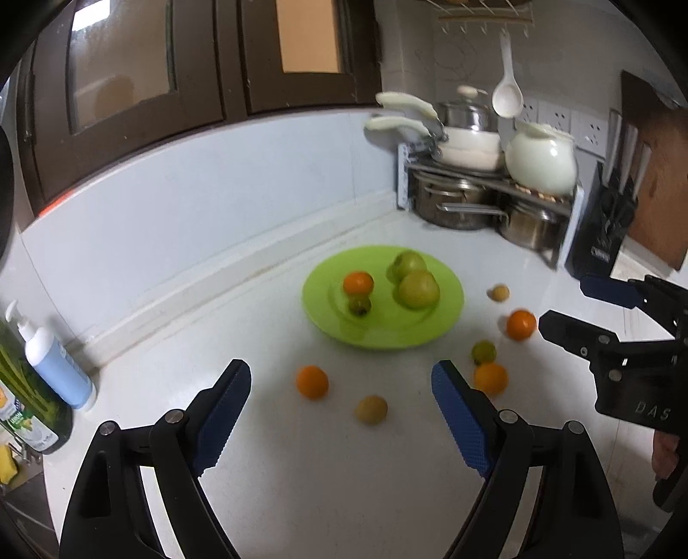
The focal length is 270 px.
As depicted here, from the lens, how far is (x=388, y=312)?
1.122 feet

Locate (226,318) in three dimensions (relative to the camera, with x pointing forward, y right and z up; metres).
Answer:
(0.362, -0.168, -0.039)

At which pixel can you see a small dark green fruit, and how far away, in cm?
(359, 305), 32.5 cm

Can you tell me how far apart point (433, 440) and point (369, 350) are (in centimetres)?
13.0

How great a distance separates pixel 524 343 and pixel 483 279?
14.2 centimetres

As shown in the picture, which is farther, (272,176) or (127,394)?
(272,176)

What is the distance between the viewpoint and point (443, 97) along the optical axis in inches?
19.11

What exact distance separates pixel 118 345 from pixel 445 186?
65.4cm

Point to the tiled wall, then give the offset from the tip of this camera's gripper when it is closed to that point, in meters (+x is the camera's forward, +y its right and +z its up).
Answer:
[215, 207], offset (0.225, -0.190, 0.164)

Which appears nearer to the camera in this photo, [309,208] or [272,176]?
[272,176]

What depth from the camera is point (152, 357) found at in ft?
0.997

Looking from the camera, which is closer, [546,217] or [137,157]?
[137,157]

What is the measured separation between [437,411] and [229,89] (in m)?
0.551

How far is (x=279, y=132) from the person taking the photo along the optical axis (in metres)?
0.365

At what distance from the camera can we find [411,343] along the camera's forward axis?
0.280 meters

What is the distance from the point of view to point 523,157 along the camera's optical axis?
341 millimetres

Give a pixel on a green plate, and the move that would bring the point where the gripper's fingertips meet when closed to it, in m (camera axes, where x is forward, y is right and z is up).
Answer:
(387, 338), offset (0.164, 0.053, -0.018)

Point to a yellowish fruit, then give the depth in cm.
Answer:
(371, 409), 22.1 cm

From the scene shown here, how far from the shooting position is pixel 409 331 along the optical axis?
0.996ft

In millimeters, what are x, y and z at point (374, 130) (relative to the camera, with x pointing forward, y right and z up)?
(490, 72, 346)

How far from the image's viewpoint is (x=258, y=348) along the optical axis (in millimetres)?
316
